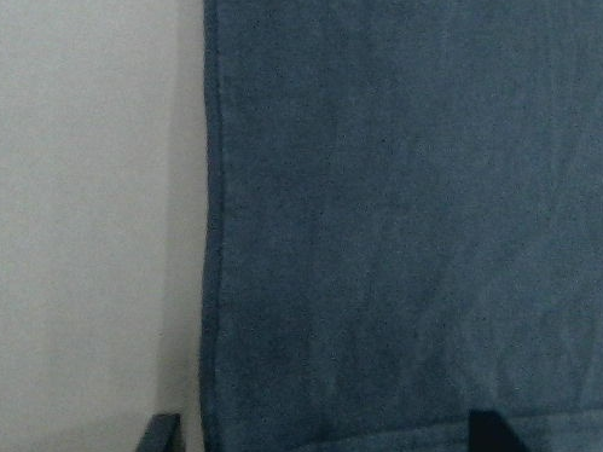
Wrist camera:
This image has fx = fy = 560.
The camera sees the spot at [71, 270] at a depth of 16.1 centimeters.
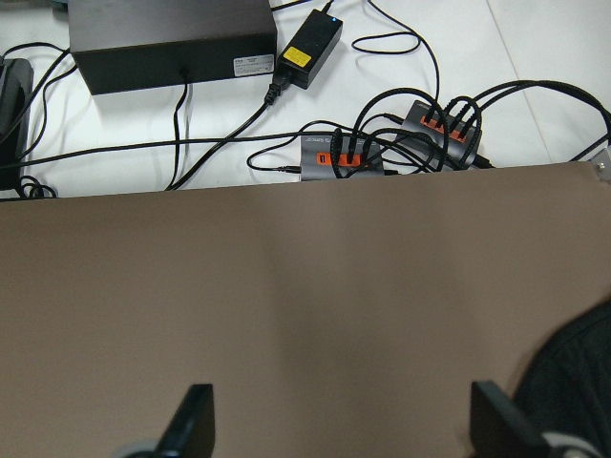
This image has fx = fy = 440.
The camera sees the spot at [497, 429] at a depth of 12.2 centimeters.
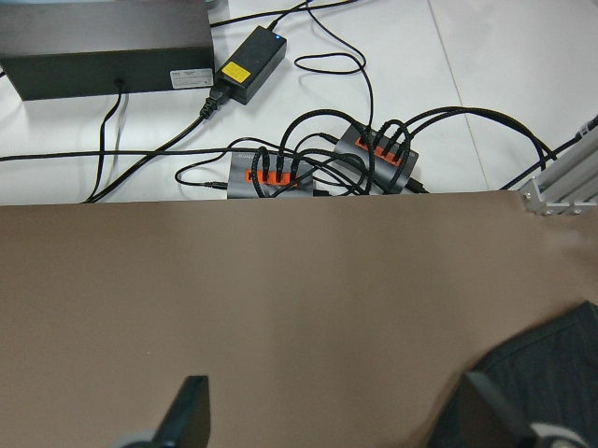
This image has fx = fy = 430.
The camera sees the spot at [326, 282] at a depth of 37.8 centimeters.
